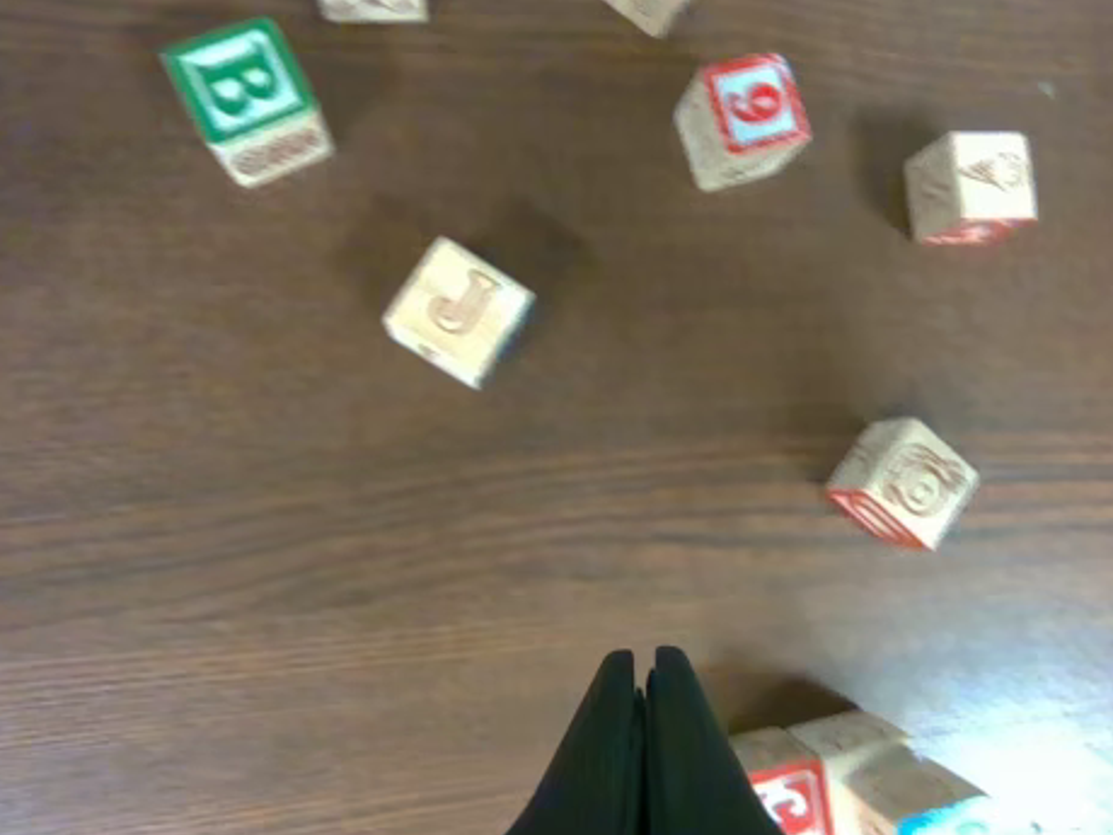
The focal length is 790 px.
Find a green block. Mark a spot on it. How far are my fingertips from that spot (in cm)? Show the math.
Where the fingertips would meet: at (645, 692), depth ≈ 9.5 cm
Green block: at (233, 71), depth ≈ 21.4 cm
Ahead = object depth − fingertip depth = 21.4 − 9.5 = 11.9 cm
Right of the fingertips ≈ -11.4 cm
Down from the fingertips ≈ -12.8 cm
Total distance = √(ahead² + right² + down²) = √(11.9² + (-11.4)² + (-12.8)²) = 20.9 cm
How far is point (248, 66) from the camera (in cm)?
21.5
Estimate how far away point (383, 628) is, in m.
0.239
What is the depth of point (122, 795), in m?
0.219
